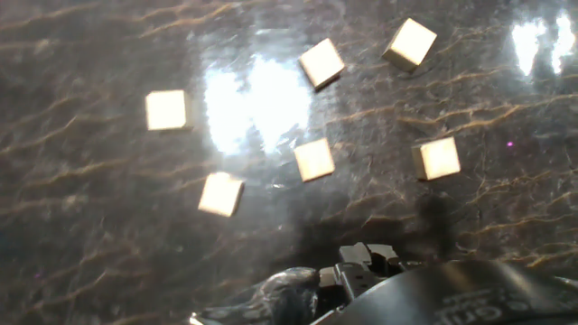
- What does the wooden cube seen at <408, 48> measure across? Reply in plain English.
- To fit around the wooden cube seen at <408, 48>, the fingers should spread 1.3 in.
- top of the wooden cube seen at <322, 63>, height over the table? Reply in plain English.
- Measured up from the table, the highest point of the wooden cube seen at <322, 63> is at 1.2 in.
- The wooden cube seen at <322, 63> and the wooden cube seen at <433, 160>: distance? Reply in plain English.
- A string stretched from the wooden cube seen at <322, 63> to the wooden cube seen at <433, 160> would measure 5.2 in.
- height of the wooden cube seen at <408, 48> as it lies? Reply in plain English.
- In this pose, the height of the wooden cube seen at <408, 48> is 1.2 in.
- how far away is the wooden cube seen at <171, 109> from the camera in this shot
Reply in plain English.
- The camera is separated from the wooden cube seen at <171, 109> by 14.2 in.
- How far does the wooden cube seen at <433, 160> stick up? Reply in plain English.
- The wooden cube seen at <433, 160> stands 1.2 in high.
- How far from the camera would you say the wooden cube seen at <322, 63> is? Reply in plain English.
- Looking through the camera, the wooden cube seen at <322, 63> is about 14.4 in away.
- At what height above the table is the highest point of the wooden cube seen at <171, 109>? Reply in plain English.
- The top of the wooden cube seen at <171, 109> is 1.2 in above the table.
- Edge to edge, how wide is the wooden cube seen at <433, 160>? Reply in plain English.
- The wooden cube seen at <433, 160> measures 1.5 in across.
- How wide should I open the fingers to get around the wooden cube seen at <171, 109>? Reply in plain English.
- For the wooden cube seen at <171, 109>, the width is 1.5 in.
